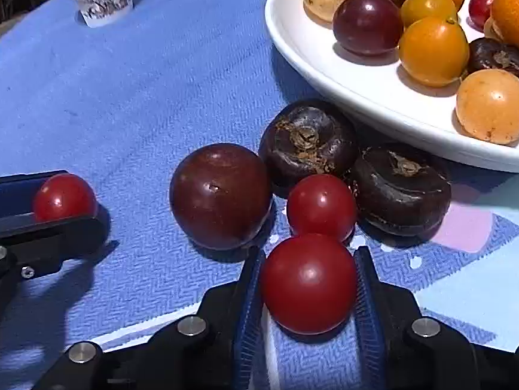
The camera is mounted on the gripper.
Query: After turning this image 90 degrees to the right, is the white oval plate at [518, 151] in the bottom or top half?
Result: bottom
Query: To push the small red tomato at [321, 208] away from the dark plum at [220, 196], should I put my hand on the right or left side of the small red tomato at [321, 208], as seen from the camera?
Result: left
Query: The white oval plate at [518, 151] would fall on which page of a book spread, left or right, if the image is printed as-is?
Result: right
